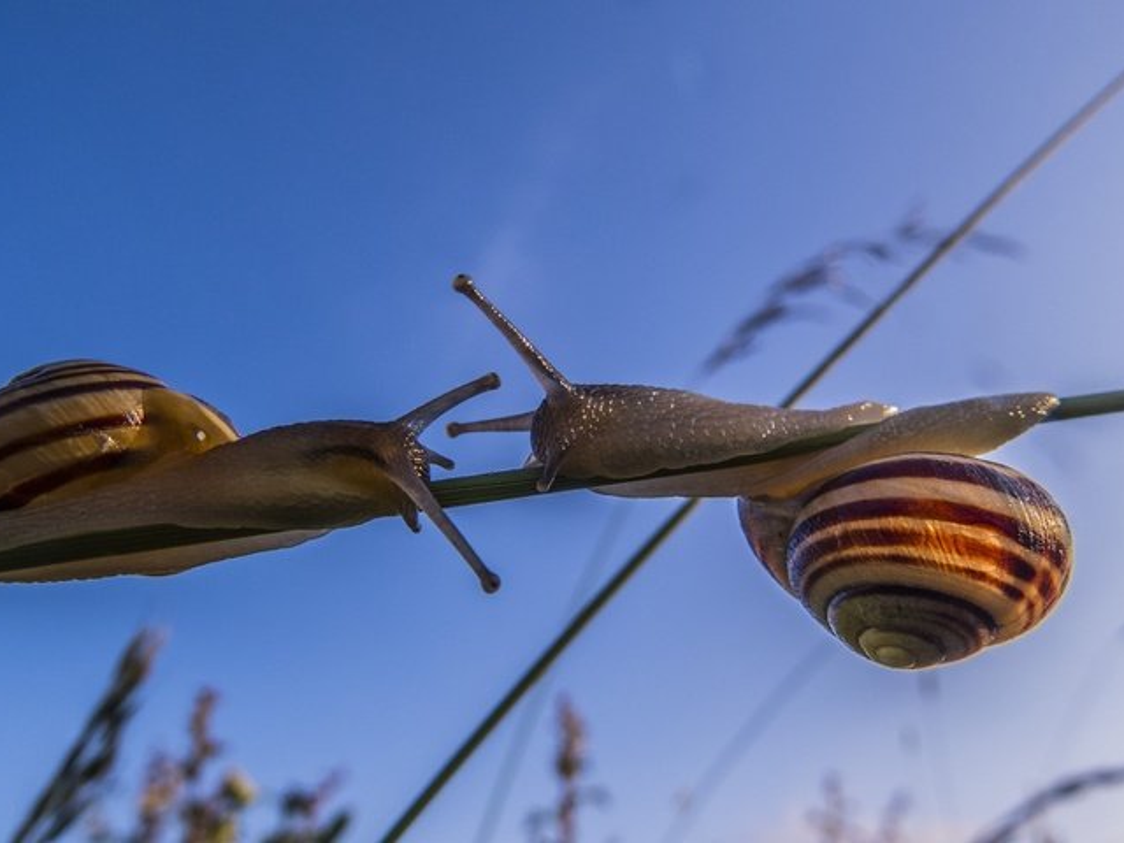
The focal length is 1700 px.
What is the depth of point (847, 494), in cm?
10.8
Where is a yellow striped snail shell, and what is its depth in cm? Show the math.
Pixel: (929, 555)
Opposite edges: (768, 566), (1070, 552)
Size in the image = √((1070 − 768)² + (566 − 552)²) = 302 px
Real size ≈ 1.9 cm
Depth = focal length × real size ÷ size in the image = 1700 × 1.9 ÷ 302 = 10.7 cm
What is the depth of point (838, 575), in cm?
10.8
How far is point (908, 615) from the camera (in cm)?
10.8
